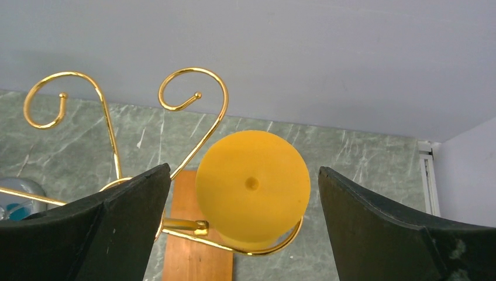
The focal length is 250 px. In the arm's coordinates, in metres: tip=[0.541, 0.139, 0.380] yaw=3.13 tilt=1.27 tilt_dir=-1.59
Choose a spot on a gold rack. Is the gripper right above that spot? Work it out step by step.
Gold rack: pixel (195, 226)
Spot straight below the gripper: (244, 180)
Gap right in the picture ≈ -0.052 m
Gap up in the picture ≈ -0.023 m
Picture right, in the arm's axes = (cos(yaw), sin(yaw)) = (cos(3.13), sin(3.13)) = (-1.000, 0.012)
Picture up, in the arm's axes = (-sin(yaw), cos(yaw)) = (-0.012, -1.000)
Move = gap right · picture right + gap up · picture up = -0.052 · (-1.000, 0.012) + (-0.023) · (-0.012, -1.000) = (0.052, 0.022) m
Target = tip + move = (0.541, 0.139) + (0.052, 0.022) = (0.593, 0.161) m
Distance to move = √(0.052² + 0.022²) = 0.056 m
Lined up (within 0.02 m)? 0.056 ≥ 0.02, so no
